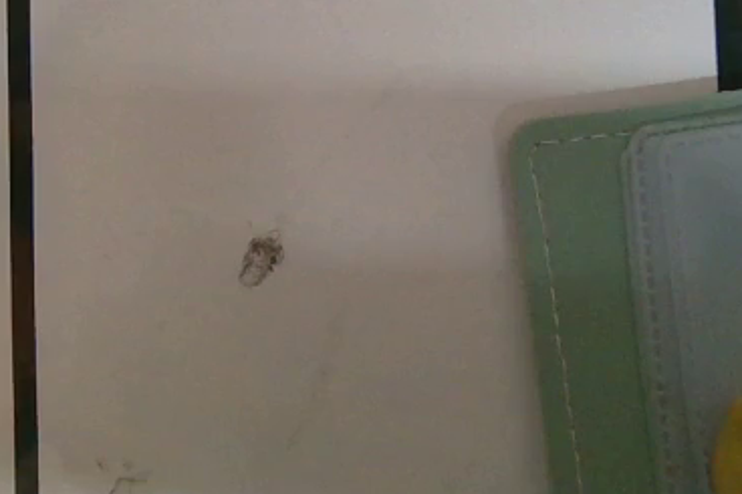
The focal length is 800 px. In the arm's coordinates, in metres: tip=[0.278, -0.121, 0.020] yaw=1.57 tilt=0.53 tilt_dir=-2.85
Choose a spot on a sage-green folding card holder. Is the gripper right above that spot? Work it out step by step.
Sage-green folding card holder: at (636, 200)
Where the gripper would land: (343, 400)
Error right in the picture: about 0.038 m
Error up in the picture: about 0.027 m
Picture right, in the arm's axes = (cos(yaw), sin(yaw)) = (cos(1.57), sin(1.57)) = (0.001, 1.000)
Picture up, in the arm's axes = (-sin(yaw), cos(yaw)) = (-1.000, 0.001)
Move = error right * picture right + error up * picture up = 0.038 * (0.001, 1.000) + 0.027 * (-1.000, 0.001) = (-0.027, 0.038) m
Goal = tip + move = (0.278, -0.121) + (-0.027, 0.038) = (0.251, -0.083) m
Distance to move = sqrt((-0.027)^2 + 0.038^2) = 0.047 m
Lined up (within 0.02 m)? 0.047 >= 0.02, so no
